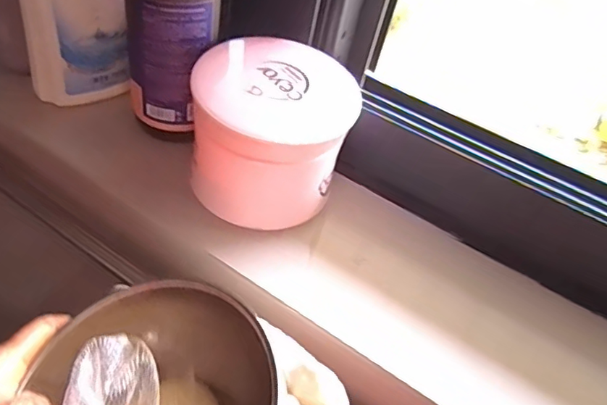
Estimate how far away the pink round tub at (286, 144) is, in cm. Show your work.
Edges: (275, 38), (275, 230)
Physical size ≈ 12.7 cm
Size in the image = 230 - 38 = 192 px
Focal length ≈ 520 px
Distance = focal length × physical size / size in the image = 520 × 12.7 / 192 = 34.4 cm
